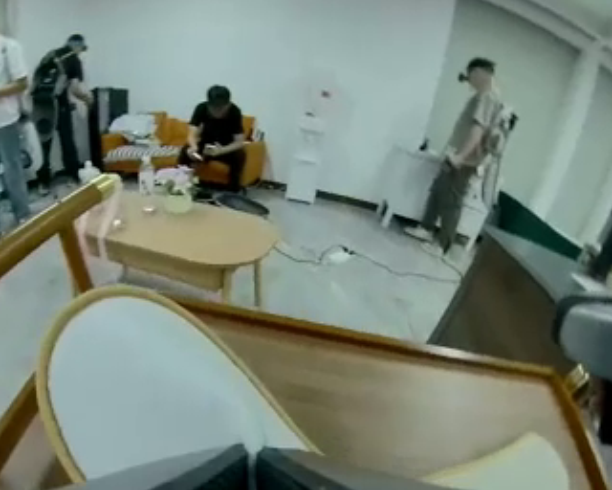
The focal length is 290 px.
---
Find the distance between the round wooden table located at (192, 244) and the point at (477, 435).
90.9 cm
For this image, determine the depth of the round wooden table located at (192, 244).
92.9 cm
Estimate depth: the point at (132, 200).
120.4 cm
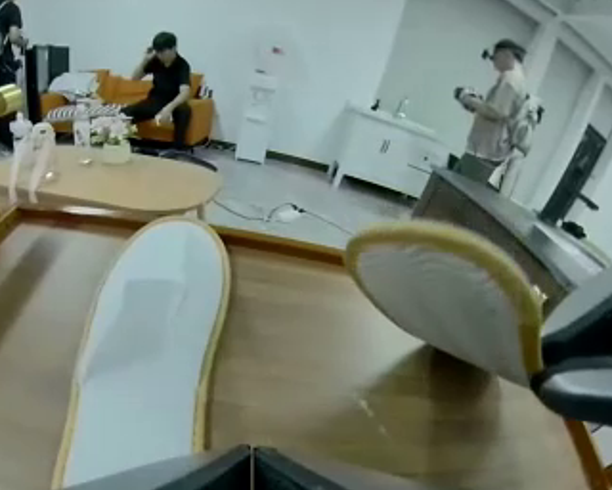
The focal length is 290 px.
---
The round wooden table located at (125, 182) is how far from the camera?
86.5 cm
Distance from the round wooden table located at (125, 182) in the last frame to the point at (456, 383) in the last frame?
102.9 cm
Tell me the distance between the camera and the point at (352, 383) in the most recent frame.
20.4 cm
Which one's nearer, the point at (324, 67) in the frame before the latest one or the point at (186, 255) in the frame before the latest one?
The point at (186, 255) in the frame before the latest one
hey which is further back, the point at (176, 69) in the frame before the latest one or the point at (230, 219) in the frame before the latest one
The point at (176, 69) in the frame before the latest one
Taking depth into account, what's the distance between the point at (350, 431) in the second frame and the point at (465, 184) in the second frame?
61.9 cm
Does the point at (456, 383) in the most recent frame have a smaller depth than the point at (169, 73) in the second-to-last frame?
Yes
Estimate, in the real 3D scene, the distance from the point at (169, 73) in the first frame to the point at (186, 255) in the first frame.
302.6 cm
